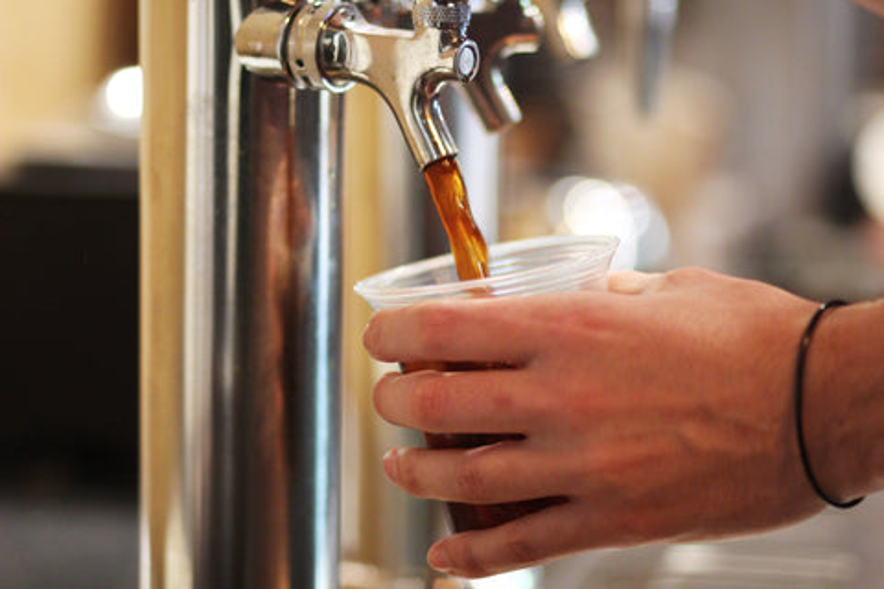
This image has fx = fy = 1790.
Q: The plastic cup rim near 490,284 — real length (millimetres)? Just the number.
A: 94
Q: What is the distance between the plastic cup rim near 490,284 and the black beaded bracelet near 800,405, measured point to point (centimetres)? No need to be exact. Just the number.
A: 11
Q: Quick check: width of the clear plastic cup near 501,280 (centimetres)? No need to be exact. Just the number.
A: 9
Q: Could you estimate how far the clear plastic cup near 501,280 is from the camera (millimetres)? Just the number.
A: 611
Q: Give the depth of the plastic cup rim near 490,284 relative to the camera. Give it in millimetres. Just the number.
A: 609
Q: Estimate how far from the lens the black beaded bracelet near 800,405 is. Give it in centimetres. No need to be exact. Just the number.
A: 60
